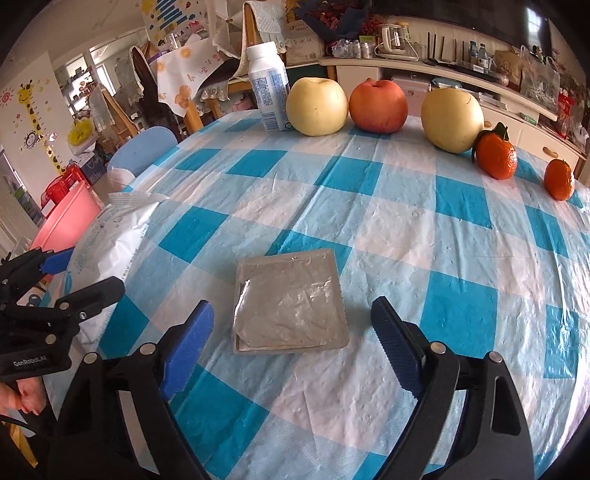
What is the depth value of the foil-lidded tray?
=> Around 4.8 inches.
Taking depth into account, what's the distance between the white bottle located at (267, 74) and the red apple located at (378, 104)?
=> Around 5.7 inches.
Give me the width of the foil-lidded tray, please.
=> Around 2.4 inches.
